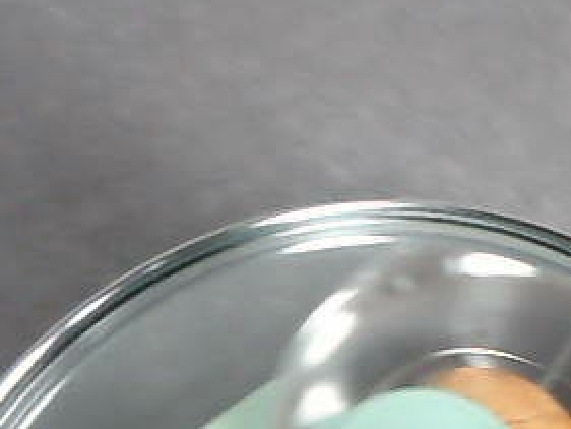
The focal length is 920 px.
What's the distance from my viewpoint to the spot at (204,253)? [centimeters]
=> 17.9
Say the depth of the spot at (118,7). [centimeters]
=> 57.1
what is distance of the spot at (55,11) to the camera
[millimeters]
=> 569
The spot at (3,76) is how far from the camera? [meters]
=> 0.543
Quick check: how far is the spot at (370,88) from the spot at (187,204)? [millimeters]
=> 126
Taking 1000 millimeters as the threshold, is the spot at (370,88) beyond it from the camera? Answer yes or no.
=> no
